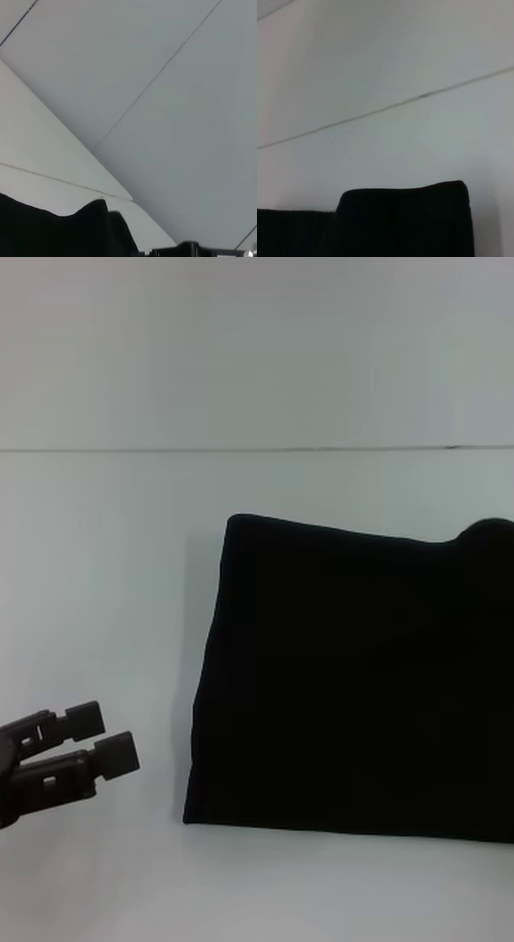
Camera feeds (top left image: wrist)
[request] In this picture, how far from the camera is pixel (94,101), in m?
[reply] 1.145 m
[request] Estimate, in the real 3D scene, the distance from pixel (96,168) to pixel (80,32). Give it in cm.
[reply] 37.0 cm
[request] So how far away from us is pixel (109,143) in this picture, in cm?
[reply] 110.9 cm
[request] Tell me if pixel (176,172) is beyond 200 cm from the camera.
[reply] no
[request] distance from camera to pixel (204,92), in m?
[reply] 1.044 m
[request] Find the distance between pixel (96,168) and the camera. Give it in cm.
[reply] 99.7 cm
